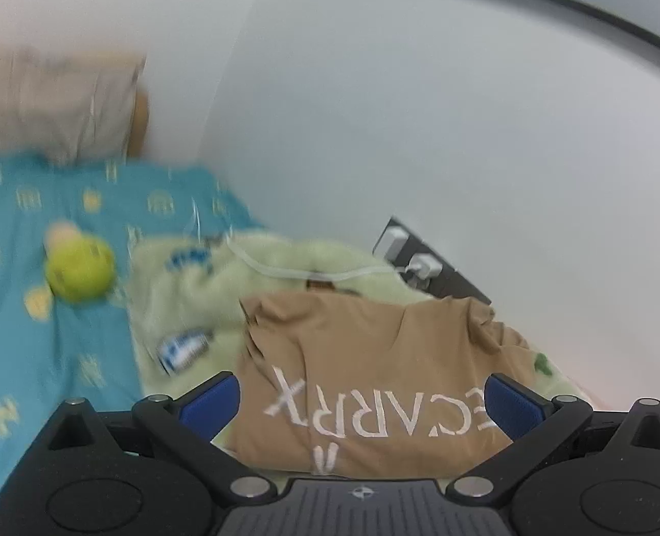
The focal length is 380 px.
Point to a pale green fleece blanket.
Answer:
[237,297]

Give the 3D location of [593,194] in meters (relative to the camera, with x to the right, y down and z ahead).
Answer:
(0.370, -0.110, 0.448)

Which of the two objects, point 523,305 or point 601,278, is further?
point 523,305

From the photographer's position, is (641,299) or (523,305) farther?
(523,305)

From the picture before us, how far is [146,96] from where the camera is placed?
97.7 cm

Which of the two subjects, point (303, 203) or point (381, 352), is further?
point (303, 203)

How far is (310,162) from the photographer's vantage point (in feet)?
3.06

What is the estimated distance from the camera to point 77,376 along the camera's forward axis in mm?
437

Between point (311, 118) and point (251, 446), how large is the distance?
2.781ft

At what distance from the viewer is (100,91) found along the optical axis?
84.4 cm

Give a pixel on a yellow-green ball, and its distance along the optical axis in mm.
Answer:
(81, 271), 523 mm

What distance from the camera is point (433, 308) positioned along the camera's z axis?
0.38m

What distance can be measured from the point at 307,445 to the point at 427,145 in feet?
1.92

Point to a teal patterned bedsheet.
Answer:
[12, 317]

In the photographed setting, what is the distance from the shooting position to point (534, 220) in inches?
20.66

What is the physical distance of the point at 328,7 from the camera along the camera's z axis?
88.3cm

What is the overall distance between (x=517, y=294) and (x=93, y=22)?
1306 mm

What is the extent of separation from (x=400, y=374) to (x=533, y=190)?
0.39 meters

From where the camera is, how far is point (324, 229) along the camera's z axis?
2.943ft

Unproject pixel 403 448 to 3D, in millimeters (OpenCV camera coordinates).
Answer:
(51, 130, 253)
